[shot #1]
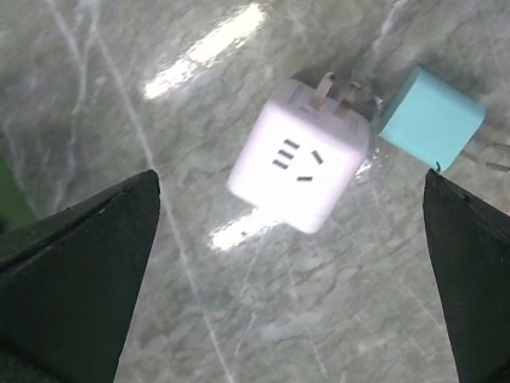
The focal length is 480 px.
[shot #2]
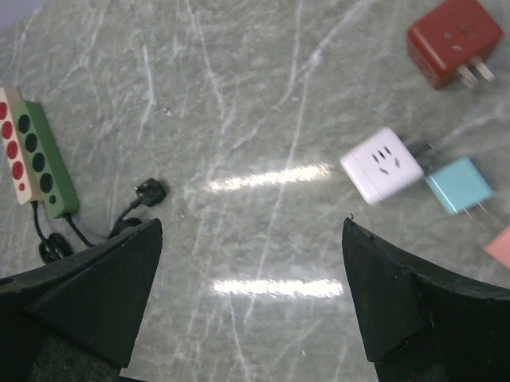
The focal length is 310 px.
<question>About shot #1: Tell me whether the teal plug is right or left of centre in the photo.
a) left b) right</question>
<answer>b)</answer>
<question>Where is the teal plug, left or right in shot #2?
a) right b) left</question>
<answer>a)</answer>
